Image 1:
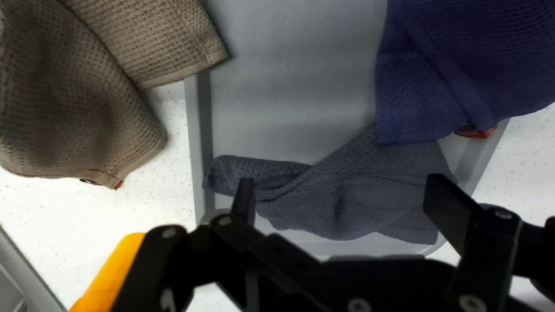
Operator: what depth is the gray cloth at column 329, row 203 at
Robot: 30.4 centimeters
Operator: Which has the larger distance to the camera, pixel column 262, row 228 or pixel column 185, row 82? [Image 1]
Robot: Pixel column 262, row 228
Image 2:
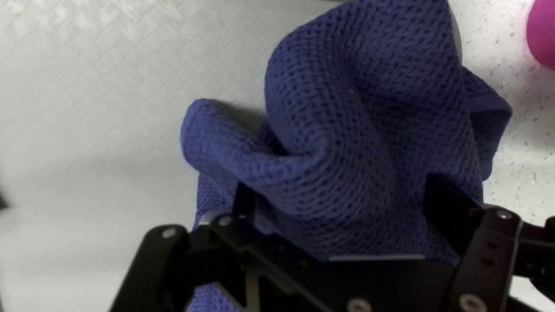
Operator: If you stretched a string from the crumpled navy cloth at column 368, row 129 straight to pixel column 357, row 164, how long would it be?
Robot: 1.6 centimeters
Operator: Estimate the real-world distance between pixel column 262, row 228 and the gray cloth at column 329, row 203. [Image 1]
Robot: 11.5 centimeters
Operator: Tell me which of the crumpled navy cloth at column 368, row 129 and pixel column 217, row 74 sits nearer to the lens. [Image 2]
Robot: The crumpled navy cloth at column 368, row 129
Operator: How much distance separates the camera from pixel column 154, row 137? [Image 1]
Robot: 29.5 centimeters
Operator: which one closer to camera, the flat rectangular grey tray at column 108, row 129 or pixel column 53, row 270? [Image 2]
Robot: The flat rectangular grey tray at column 108, row 129
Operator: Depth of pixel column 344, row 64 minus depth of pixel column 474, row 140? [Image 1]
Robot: -4.4 centimeters
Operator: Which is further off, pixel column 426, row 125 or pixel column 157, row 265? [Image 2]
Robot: Pixel column 426, row 125
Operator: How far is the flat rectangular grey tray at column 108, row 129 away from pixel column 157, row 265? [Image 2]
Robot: 13.4 centimeters
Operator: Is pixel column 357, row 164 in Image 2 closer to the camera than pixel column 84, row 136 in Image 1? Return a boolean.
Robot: True
